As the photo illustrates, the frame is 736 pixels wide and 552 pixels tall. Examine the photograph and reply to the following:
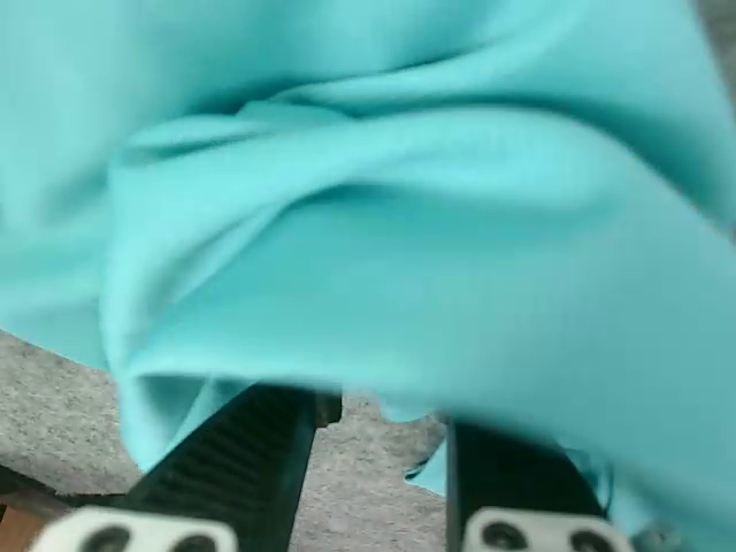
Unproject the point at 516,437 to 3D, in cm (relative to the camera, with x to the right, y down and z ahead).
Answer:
(2.6, 3.1, 10.0)

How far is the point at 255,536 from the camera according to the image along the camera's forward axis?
77mm

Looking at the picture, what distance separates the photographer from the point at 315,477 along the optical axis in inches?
8.27

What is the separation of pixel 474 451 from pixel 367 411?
0.285 feet

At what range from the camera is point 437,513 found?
0.216 m

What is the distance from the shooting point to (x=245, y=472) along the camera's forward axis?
0.292 ft

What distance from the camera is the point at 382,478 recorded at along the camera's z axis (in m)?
0.204

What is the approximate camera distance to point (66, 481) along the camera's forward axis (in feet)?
0.802

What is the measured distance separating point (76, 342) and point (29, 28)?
99 mm

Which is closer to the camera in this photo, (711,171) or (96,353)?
(711,171)

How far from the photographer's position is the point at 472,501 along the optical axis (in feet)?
0.269

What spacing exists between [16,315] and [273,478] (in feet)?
0.410

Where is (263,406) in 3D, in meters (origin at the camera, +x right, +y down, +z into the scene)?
(-0.024, 0.027, 0.108)

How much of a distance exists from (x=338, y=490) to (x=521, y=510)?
15.0 cm

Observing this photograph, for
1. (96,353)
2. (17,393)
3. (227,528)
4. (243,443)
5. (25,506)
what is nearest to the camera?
(227,528)

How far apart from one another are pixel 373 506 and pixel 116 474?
0.116m

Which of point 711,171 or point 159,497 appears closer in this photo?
point 159,497

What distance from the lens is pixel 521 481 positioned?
87 mm

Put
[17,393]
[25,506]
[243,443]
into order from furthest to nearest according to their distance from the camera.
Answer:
[25,506] > [17,393] > [243,443]

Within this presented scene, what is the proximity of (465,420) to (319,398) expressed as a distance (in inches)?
1.41

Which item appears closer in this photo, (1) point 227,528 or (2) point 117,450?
(1) point 227,528

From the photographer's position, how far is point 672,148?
101 mm

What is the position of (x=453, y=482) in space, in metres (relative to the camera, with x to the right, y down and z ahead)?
(0.013, 0.035, 0.089)
